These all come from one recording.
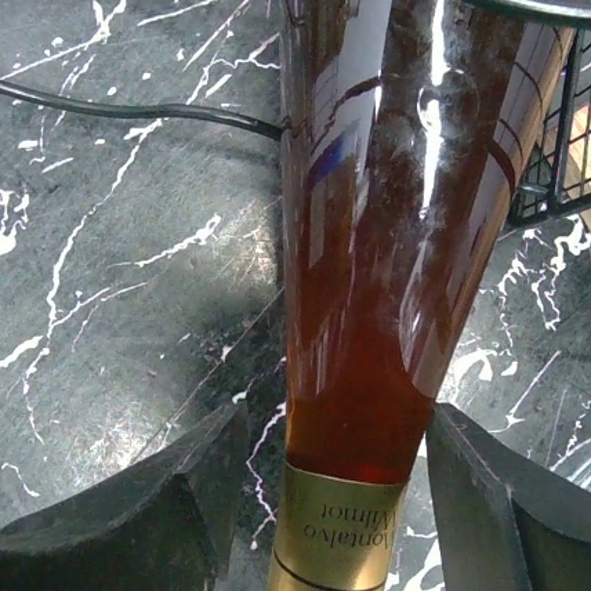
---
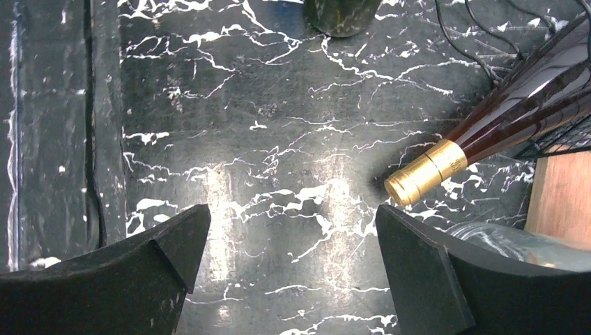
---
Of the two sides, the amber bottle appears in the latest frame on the right.
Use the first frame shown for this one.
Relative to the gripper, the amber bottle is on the right.
